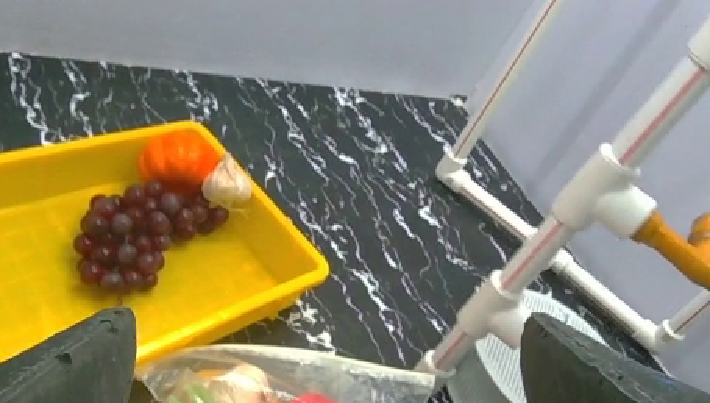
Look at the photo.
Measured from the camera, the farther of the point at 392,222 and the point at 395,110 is the point at 395,110.
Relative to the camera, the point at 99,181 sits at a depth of 27.2 inches.
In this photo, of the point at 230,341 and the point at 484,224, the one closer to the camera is the point at 230,341.
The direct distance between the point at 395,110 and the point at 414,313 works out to 17.4 inches.
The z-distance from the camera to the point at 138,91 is 34.2 inches.
